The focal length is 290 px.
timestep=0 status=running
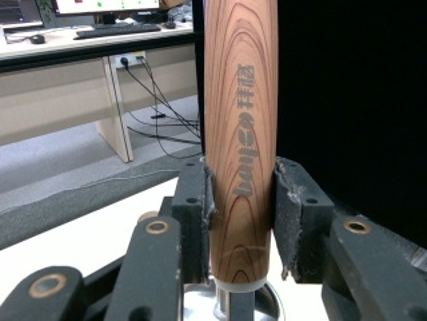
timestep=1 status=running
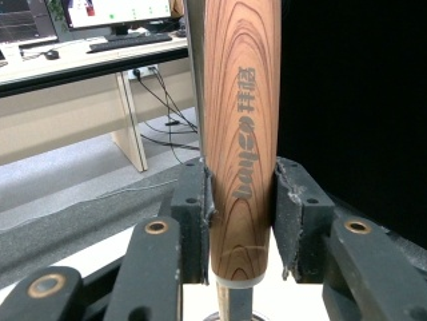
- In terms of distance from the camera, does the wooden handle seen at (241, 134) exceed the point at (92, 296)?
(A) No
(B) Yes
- B
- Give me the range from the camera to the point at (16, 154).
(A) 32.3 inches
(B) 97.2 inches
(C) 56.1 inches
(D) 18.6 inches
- C
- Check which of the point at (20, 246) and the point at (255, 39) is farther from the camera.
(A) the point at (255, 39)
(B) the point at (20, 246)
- B
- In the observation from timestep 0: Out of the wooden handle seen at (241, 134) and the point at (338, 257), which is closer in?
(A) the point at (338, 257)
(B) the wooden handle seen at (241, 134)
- A
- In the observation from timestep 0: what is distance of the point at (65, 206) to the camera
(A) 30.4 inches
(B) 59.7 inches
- B
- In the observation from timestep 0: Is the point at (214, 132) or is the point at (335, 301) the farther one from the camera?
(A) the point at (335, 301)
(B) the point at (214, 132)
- B
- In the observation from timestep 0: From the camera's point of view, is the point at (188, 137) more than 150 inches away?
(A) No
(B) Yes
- A
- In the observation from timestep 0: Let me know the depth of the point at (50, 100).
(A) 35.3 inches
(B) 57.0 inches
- B
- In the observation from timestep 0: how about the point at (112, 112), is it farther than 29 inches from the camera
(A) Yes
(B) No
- A
